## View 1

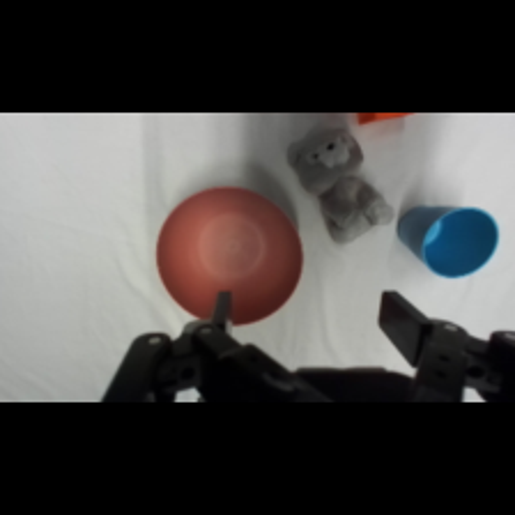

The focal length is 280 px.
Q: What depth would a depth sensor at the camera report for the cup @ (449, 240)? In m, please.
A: Looks like 0.354 m.
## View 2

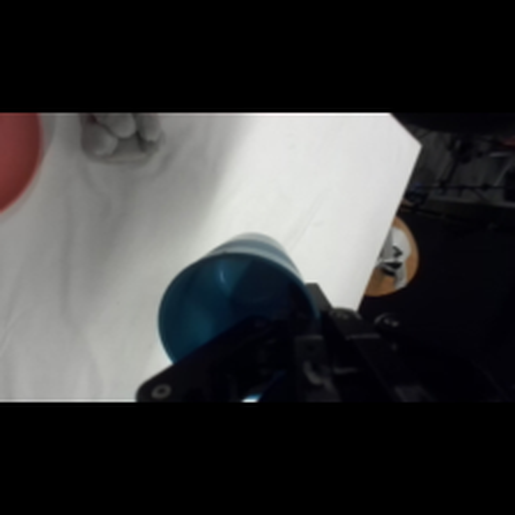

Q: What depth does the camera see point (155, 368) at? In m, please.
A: Approximately 0.395 m.
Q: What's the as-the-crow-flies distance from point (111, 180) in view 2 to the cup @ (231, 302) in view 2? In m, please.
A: About 0.219 m, straight-line.
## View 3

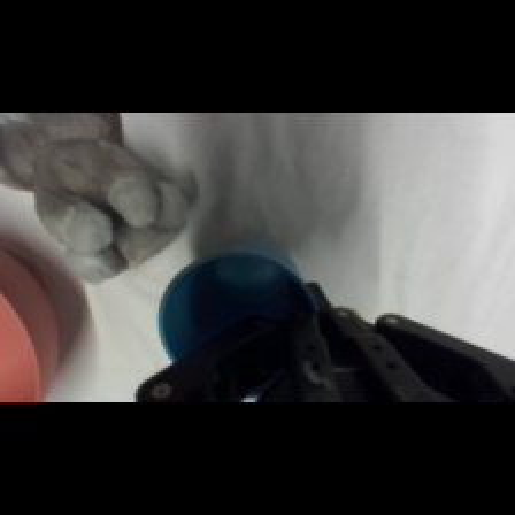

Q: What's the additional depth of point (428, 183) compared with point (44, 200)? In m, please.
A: It's 0.064 m farther away.
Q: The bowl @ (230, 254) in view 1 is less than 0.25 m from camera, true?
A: Nope.
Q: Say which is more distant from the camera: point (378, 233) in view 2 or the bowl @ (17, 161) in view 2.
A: I'd go with point (378, 233) in view 2.
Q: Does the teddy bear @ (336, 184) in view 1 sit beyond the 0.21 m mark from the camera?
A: Yep.
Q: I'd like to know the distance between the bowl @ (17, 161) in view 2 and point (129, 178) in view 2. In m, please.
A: My estimate is 0.098 m.
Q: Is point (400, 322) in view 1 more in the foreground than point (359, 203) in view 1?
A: Yep.
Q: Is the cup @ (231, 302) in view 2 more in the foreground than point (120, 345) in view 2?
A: Yep.
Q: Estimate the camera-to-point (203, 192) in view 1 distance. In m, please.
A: That's 0.319 m.
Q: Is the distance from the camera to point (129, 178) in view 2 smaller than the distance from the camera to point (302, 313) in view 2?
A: Nope.
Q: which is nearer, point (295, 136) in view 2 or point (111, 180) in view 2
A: Point (111, 180) in view 2 is the nearer one.
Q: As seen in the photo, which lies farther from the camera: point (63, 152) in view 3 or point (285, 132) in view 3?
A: The more distant is point (285, 132) in view 3.
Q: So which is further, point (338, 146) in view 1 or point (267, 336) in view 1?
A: Point (267, 336) in view 1 is further.
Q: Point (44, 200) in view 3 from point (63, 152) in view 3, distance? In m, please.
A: 0.027 m or so.
